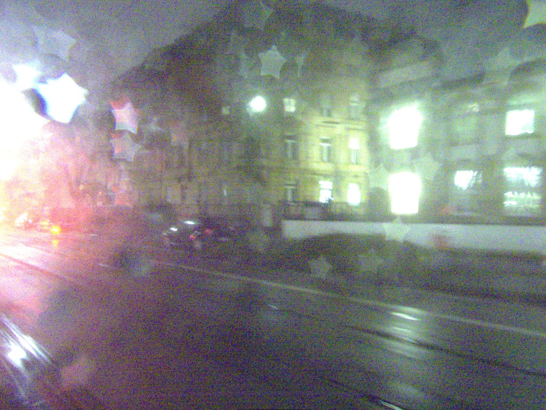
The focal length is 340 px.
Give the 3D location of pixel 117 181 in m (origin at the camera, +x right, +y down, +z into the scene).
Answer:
(-19.81, -2.88, 43.97)

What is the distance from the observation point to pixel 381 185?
64.9ft

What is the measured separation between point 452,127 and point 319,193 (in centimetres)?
1317

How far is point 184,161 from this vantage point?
34566 millimetres

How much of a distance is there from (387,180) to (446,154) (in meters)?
3.38

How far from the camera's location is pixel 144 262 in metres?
10.9

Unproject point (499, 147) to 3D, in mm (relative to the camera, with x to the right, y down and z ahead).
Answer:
(10721, -2664, 15898)

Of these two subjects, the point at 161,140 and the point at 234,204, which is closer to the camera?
the point at 234,204

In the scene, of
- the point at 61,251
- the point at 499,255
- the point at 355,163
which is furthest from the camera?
the point at 355,163

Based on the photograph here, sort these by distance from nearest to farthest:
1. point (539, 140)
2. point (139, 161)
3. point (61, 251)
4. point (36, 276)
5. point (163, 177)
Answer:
point (36, 276)
point (61, 251)
point (539, 140)
point (163, 177)
point (139, 161)

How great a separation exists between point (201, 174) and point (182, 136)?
451 centimetres

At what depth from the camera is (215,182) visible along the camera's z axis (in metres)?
30.0

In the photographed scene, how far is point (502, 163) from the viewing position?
15777 millimetres

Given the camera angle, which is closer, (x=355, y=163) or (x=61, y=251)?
(x=61, y=251)

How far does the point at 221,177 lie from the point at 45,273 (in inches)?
838

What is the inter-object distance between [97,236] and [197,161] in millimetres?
11638

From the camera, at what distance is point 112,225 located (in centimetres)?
3087

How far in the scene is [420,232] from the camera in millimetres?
12285

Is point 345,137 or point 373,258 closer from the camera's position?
point 373,258

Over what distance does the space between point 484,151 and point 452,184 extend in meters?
2.07

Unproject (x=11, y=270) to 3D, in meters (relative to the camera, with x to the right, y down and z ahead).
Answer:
(-6.76, 1.65, 8.96)

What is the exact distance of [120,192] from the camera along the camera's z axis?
43.2m

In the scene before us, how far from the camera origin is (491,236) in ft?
35.7
